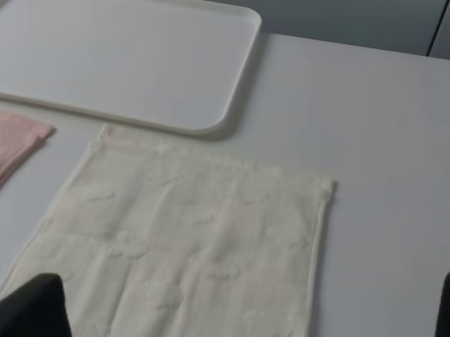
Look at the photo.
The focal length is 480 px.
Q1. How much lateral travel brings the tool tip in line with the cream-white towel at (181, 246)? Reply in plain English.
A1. The side-to-side move that centers the gripper on the cream-white towel is 5.0 centimetres left.

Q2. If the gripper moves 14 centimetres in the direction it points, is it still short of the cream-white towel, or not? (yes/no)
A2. yes

